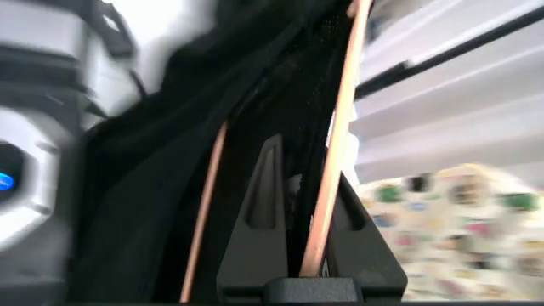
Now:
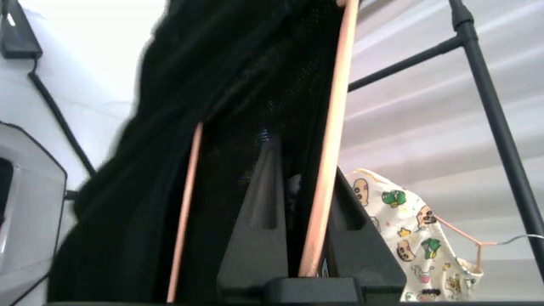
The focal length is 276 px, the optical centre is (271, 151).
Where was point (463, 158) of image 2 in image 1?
out of view
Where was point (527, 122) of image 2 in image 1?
out of view
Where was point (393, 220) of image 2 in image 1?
[515, 228]
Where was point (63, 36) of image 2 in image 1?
[149, 30]
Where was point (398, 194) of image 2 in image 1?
[524, 196]
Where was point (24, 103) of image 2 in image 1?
[124, 97]
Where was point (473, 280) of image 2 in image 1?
out of view
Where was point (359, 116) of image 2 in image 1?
[461, 80]
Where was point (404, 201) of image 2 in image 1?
[534, 205]
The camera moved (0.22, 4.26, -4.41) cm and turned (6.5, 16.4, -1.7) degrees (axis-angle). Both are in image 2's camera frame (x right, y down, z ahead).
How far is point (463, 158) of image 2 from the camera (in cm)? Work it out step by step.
Match in image 1: out of view, so can't triangulate
Estimated depth ≈ 99.4 cm
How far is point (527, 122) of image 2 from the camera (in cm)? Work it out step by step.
Match in image 1: out of view, so can't triangulate
Estimated depth ≈ 90.6 cm
